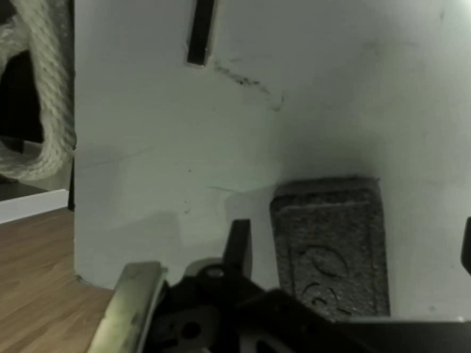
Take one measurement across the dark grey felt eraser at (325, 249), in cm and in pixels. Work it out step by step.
Physical span ≈ 4.9 cm
Edges: (276, 254), (384, 244)
Span in pixels = sqrt((384 - 276)^2 + (254 - 244)^2) = 108 px
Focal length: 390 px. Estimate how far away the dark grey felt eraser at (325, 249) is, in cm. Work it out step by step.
Distance from the camera = focal length * physical span / span in pixels = 390 * 4.9 / 108 = 17.7 cm
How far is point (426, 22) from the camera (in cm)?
17.8
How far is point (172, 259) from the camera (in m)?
0.220
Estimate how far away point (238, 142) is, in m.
0.202
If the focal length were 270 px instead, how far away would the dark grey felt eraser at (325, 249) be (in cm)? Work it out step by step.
Distance from the camera = focal length * physical span / span in pixels = 270 * 4.9 / 108 = 12.2 cm
